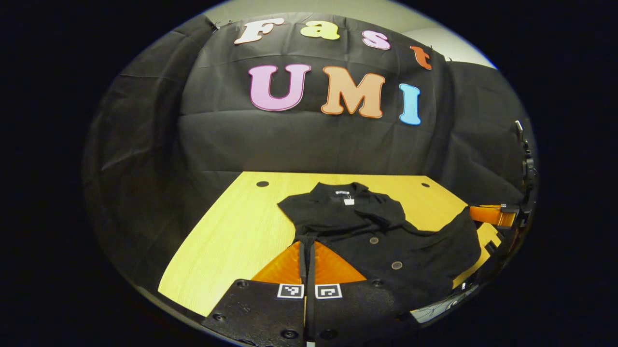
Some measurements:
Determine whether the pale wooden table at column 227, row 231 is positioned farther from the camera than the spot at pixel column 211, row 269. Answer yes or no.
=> Yes.
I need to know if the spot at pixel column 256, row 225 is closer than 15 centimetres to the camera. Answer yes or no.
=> No.
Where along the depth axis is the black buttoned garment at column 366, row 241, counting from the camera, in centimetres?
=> About 30 centimetres.
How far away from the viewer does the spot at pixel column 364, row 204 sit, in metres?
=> About 0.43 metres.
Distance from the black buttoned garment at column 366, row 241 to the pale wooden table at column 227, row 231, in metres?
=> About 0.34 metres.
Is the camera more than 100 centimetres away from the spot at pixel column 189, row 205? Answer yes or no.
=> No.
